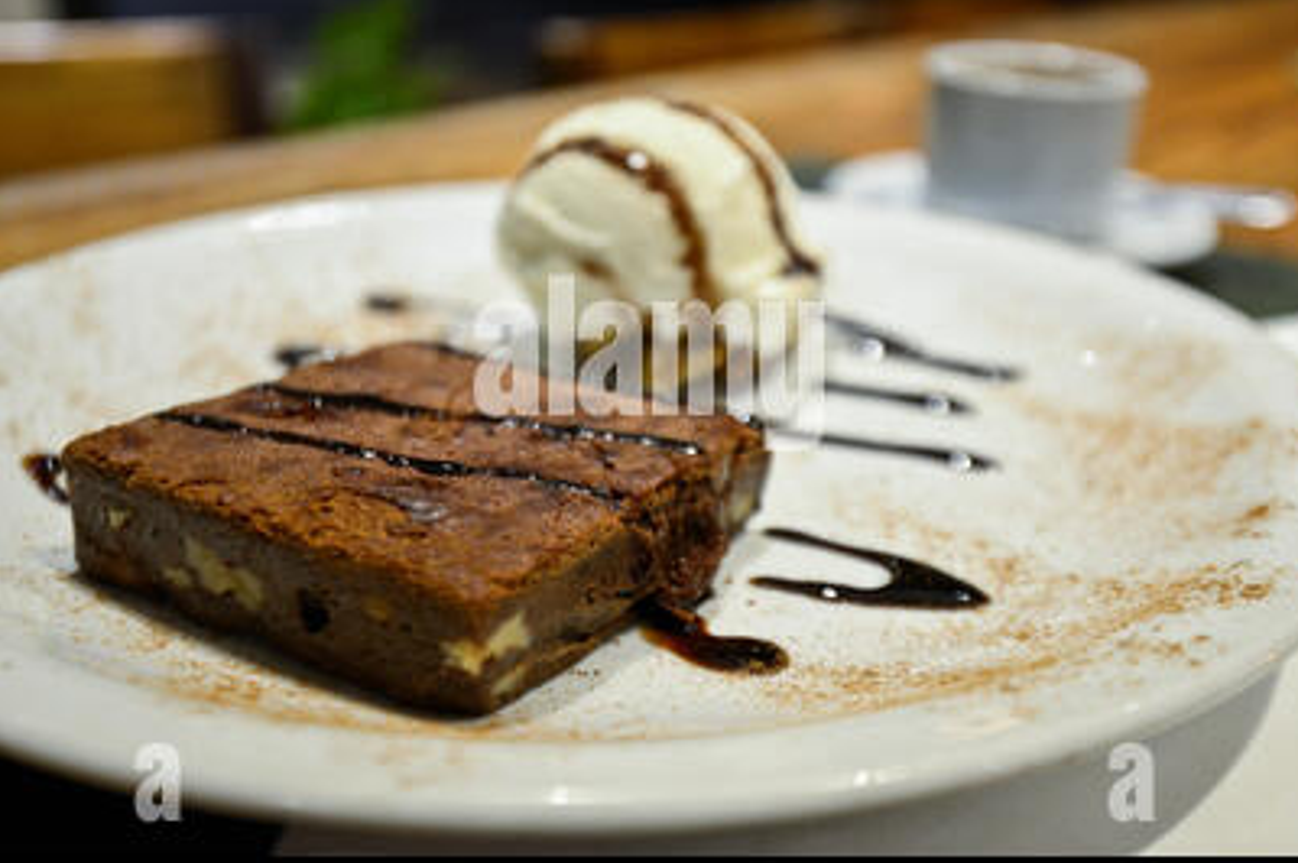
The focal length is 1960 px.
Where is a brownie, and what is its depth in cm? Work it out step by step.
Location: (413, 520)
Endpoints: (76, 514), (738, 527)
Size in the image = sqrt((738 - 76)^2 + (527 - 514)^2) = 662 px
Actual size: about 10.1 cm
Depth = focal length * actual size / size in the image = 1960 * 10.1 / 662 = 29.9 cm
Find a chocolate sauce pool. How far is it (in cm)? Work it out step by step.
Location: (890, 592)
Endpoints: (757, 575), (988, 598)
Size in the image = sqrt((988 - 757)^2 + (598 - 575)^2) = 232 px
Actual size: about 3.7 cm
Depth = focal length * actual size / size in the image = 1960 * 3.7 / 232 = 31.3 cm
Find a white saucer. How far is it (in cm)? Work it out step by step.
Location: (1124, 235)
Endpoints: (832, 170), (1215, 235)
Size in the image = sqrt((1215 - 832)^2 + (235 - 170)^2) = 388 px
Actual size: about 9.9 cm
Depth = focal length * actual size / size in the image = 1960 * 9.9 / 388 = 50.0 cm
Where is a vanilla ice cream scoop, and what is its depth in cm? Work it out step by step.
Location: (657, 209)
Endpoints: (507, 196), (796, 225)
Size in the image = sqrt((796 - 507)^2 + (225 - 196)^2) = 290 px
Actual size: about 6.0 cm
Depth = focal length * actual size / size in the image = 1960 * 6.0 / 290 = 40.6 cm
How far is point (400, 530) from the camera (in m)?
0.288
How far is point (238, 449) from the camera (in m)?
0.308
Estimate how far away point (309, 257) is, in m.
0.419
